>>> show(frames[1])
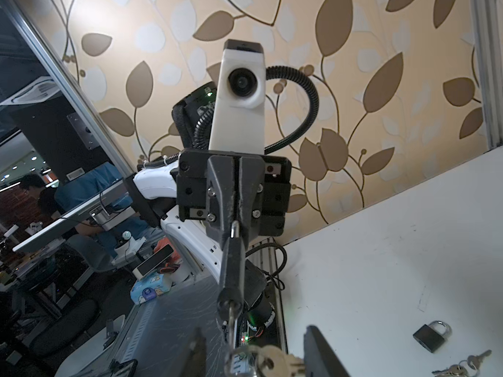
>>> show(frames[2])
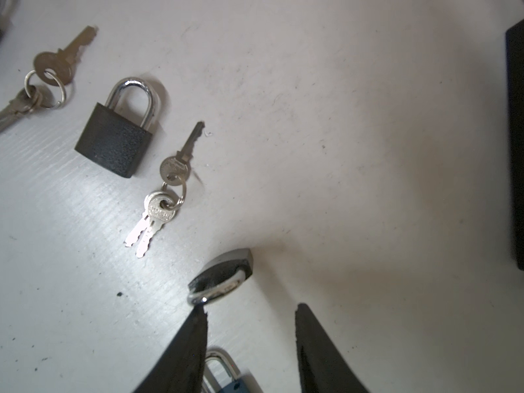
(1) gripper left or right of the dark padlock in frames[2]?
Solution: right
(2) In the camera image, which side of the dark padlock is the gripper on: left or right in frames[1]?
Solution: left
